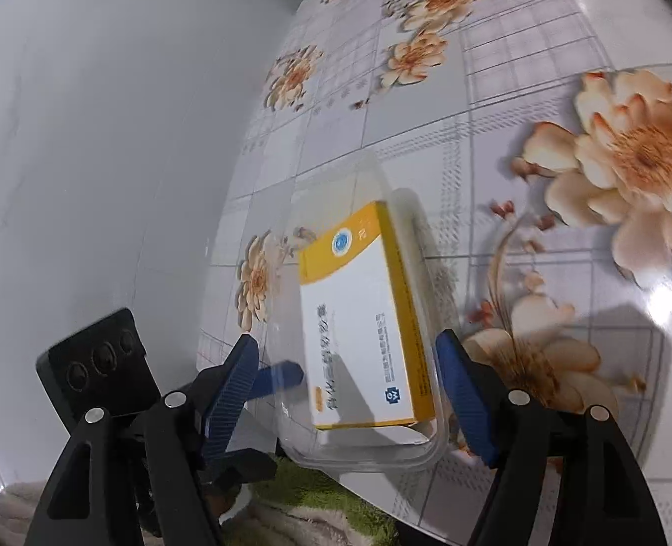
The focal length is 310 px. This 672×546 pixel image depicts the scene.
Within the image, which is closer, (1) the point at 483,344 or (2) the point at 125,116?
(1) the point at 483,344

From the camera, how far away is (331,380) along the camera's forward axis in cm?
15.6

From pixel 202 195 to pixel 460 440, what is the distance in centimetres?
48.1

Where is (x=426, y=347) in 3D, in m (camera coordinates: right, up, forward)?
(0.041, -0.034, 0.132)

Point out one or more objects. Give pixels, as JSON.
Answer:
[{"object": "tabletop", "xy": [572, 57]}, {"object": "clear plastic tray", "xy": [368, 460]}]

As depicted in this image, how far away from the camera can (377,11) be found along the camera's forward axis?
27.2 cm

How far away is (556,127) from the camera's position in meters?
0.11

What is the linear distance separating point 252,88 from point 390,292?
55.0 centimetres

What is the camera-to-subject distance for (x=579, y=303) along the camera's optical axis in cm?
9.8

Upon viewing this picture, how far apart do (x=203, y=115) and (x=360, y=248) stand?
46.1cm

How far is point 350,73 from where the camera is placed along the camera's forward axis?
278 mm

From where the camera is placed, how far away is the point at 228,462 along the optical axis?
10.5 centimetres

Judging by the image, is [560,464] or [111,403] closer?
[560,464]

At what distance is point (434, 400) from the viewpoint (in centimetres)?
12.4

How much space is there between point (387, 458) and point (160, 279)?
410 mm

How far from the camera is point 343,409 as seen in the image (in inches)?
5.74

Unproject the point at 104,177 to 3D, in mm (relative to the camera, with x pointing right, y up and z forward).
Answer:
(-356, 141, 351)
